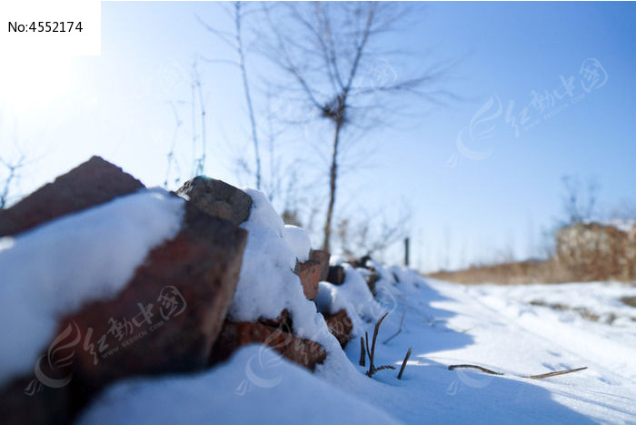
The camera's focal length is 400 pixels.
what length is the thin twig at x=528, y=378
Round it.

0.22 meters.

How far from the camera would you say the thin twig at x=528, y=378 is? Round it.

0.67 meters.

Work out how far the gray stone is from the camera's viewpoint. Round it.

0.66 meters.

